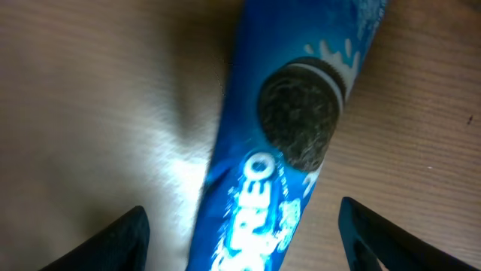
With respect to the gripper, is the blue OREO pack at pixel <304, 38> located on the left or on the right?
right
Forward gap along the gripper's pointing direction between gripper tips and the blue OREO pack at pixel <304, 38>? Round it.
approximately 1in
